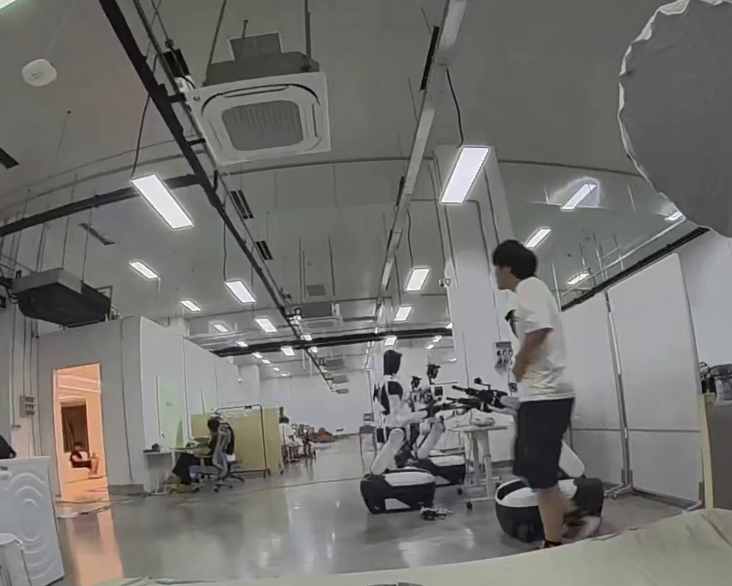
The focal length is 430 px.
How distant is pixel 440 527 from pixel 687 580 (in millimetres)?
2691

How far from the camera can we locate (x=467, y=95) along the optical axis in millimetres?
5917

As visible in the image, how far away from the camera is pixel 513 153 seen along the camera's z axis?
24.251 feet

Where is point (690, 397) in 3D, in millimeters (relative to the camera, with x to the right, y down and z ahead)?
(2186, 573, 2311)

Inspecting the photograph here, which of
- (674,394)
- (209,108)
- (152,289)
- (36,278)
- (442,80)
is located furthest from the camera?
(152,289)

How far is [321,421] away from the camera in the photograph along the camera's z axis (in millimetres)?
7941

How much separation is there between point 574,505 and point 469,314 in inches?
175.58

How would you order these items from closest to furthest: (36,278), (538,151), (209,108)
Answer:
(209,108), (36,278), (538,151)

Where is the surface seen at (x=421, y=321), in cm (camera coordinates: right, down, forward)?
(113.0, 57.6, 879.5)

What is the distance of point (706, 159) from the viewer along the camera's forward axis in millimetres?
1151

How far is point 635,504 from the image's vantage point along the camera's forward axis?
2.646 metres

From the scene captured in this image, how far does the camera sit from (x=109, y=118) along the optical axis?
16.828ft

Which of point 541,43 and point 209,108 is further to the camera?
point 541,43

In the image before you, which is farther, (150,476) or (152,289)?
(152,289)

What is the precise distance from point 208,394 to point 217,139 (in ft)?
19.234

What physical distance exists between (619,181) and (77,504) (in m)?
11.465

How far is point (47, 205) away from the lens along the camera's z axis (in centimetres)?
633.1

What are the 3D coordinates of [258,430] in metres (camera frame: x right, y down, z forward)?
(-1.992, 2.443, 7.455)

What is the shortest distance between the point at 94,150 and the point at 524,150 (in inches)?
272.15

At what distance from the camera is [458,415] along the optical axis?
4.784m

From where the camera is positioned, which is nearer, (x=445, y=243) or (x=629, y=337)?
(x=629, y=337)

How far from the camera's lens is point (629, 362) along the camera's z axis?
3.092 m

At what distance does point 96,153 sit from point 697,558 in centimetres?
748.2
